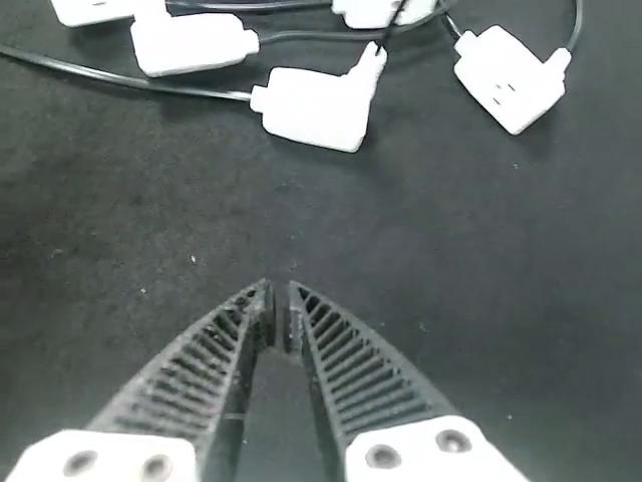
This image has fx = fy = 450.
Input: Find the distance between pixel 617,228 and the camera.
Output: Around 0.236m.
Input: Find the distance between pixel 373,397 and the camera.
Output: Around 0.090m.
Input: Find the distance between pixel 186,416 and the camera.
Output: Around 0.085m.
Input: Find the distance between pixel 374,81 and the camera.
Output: Around 0.207m.
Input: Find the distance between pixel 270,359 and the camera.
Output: Around 0.199m.
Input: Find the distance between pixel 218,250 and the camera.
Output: Around 0.210m.
